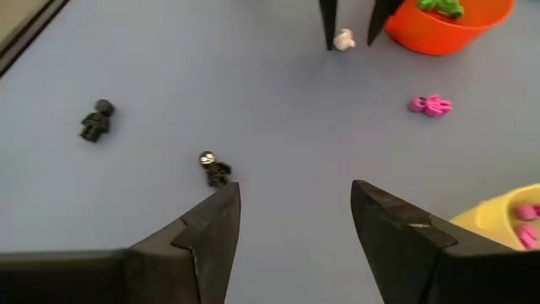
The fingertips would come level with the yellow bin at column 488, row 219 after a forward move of 3.8 cm.
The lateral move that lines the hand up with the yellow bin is 11.5 cm right.
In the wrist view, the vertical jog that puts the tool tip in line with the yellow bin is 3.6 cm down.
